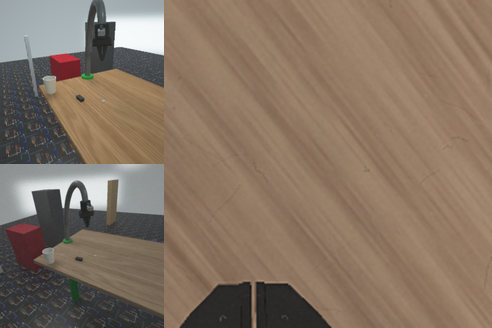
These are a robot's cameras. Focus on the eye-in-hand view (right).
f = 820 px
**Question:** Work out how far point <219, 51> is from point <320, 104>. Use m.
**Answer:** Approx. 0.047m

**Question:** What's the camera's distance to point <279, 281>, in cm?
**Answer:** Approx. 36.6cm

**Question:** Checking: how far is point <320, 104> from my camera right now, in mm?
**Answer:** Approx. 341mm

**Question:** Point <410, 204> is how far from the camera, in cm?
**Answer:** Approx. 35.7cm

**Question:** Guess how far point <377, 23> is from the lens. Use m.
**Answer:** Approx. 0.331m

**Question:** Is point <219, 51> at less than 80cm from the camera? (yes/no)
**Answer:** Yes

